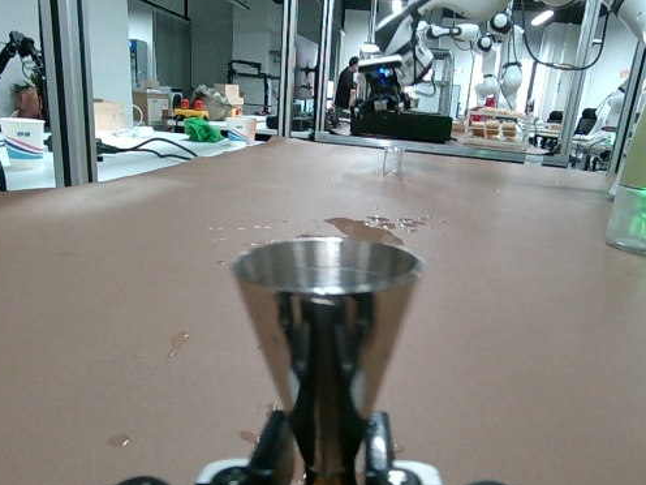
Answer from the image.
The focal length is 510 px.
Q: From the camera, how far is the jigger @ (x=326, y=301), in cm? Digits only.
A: 10.0
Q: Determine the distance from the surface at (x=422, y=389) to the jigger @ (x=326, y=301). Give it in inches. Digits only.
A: 8.3
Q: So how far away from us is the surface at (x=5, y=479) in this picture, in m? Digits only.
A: 0.208
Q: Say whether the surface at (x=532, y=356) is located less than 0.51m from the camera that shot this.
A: yes
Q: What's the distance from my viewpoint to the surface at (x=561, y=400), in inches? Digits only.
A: 11.2
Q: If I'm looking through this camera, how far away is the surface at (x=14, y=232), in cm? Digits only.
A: 53.1
